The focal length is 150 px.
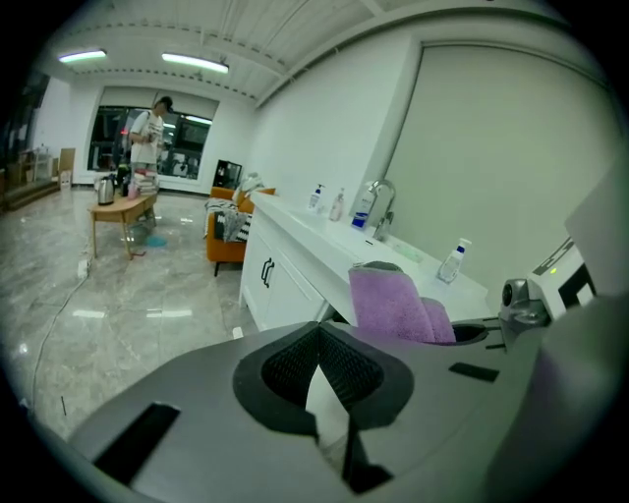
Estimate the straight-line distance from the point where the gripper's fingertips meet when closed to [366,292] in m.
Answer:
0.05

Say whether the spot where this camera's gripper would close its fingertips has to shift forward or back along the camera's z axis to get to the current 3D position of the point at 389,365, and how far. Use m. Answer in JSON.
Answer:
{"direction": "back", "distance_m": 0.060}

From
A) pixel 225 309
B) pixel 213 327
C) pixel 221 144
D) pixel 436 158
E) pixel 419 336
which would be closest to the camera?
pixel 419 336

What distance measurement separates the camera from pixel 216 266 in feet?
3.59

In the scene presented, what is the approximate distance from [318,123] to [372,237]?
1.20 meters

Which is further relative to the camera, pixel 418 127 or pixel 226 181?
pixel 226 181

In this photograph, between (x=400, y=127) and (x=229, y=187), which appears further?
(x=229, y=187)

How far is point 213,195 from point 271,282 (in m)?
2.26

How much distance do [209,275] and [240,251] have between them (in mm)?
348

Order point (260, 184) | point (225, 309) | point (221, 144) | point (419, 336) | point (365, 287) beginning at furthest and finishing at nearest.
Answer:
point (221, 144)
point (260, 184)
point (225, 309)
point (365, 287)
point (419, 336)

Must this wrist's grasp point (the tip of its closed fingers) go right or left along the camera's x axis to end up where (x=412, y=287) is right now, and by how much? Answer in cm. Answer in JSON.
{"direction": "right", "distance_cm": 7.9}

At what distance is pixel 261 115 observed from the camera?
2572 millimetres

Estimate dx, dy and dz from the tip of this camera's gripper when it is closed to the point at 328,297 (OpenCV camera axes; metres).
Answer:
(0.018, 0.059, 0.232)

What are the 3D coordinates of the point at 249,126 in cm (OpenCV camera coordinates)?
(-171.6, -311.0, 289.5)

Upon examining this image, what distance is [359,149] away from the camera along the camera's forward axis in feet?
2.64

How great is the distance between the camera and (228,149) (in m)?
2.94

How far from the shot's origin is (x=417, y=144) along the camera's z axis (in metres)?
0.69

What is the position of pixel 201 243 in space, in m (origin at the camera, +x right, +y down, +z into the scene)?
(-1.323, -0.077, 1.452)

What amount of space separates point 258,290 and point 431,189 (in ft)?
3.41

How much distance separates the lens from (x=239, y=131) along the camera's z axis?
2.85 m

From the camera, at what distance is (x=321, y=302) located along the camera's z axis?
1.175 feet

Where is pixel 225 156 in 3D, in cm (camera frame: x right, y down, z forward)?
(-227.5, -231.0, 297.7)

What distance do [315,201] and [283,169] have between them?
3.229 ft

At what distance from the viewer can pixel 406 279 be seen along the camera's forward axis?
0.13 metres

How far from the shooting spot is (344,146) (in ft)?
2.92

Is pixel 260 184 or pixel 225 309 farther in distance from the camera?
pixel 260 184

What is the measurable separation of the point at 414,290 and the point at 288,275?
0.40 meters
